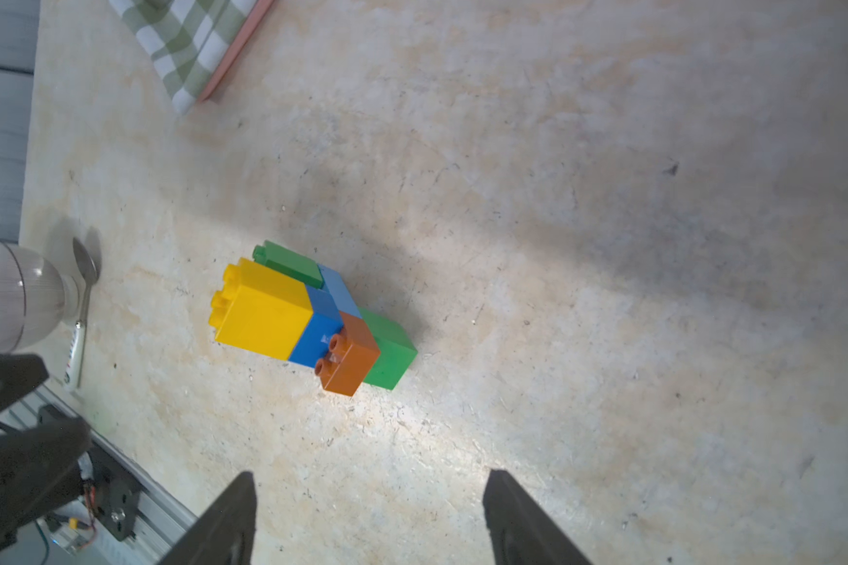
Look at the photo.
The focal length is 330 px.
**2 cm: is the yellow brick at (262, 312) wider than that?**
Yes

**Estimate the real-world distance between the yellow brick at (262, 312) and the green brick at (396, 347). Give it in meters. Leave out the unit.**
0.083

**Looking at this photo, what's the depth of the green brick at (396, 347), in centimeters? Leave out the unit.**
20.2

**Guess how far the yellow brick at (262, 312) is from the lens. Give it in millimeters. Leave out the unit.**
158

